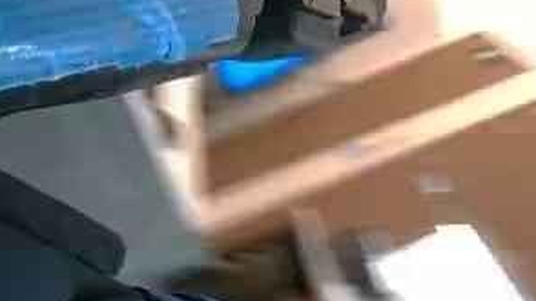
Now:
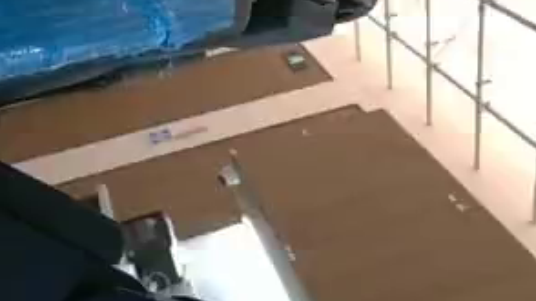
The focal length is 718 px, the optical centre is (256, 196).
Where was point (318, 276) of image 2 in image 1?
out of view
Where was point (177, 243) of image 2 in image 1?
[385, 258]
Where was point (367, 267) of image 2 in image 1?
out of view
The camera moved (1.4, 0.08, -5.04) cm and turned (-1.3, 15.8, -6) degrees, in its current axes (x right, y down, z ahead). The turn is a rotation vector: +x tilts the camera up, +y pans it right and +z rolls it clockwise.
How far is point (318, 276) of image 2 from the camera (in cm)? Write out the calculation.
Match in image 1: out of view, so can't triangulate
Depth by eye ≈ 298.0 cm
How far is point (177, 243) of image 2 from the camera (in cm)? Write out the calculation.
Match in image 1: (385, 258)
Lens distortion: small
Without the rotation = (385, 258) rotated by (1.3, -15.8, 6) degrees = (179, 244)
Parallax in x = 179 − 177 = 2 px, too small to triangulate
Depth by eye ≈ 326.2 cm
